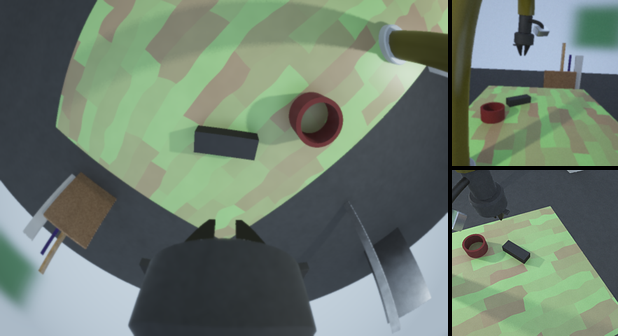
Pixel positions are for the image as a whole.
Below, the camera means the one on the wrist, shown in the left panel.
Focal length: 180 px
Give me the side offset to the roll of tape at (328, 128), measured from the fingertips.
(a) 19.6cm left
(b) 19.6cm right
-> b
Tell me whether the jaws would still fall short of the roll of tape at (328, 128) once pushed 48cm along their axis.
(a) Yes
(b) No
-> b
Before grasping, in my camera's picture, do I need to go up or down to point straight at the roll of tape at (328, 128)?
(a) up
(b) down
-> a
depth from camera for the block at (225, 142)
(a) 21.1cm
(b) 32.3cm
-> b
